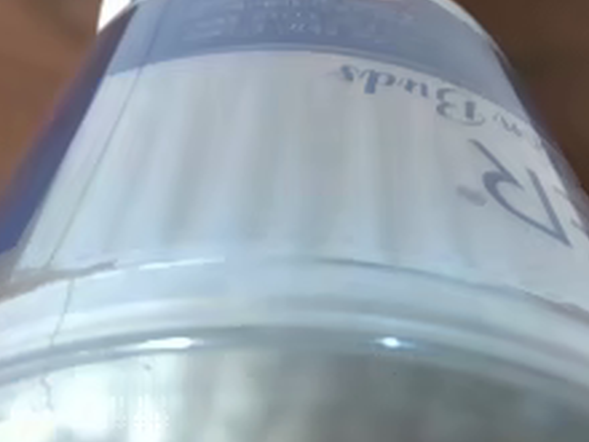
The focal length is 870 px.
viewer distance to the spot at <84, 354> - 5.6 centimeters
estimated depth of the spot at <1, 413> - 5.8 centimeters
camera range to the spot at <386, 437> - 5.8 centimeters
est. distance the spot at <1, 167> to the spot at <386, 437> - 37.6 centimeters
